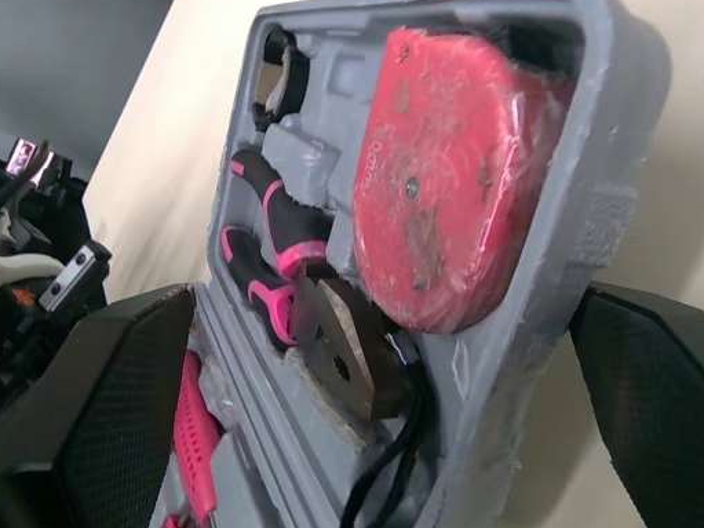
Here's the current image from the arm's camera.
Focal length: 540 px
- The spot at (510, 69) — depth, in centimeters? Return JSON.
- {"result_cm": 9.0}
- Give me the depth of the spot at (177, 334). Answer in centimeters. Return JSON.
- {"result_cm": 9.2}
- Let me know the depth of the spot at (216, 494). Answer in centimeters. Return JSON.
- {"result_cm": 18.7}
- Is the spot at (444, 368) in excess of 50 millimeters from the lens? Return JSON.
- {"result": true}
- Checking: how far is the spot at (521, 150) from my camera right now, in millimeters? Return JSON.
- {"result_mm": 86}
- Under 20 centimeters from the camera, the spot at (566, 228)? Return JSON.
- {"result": true}
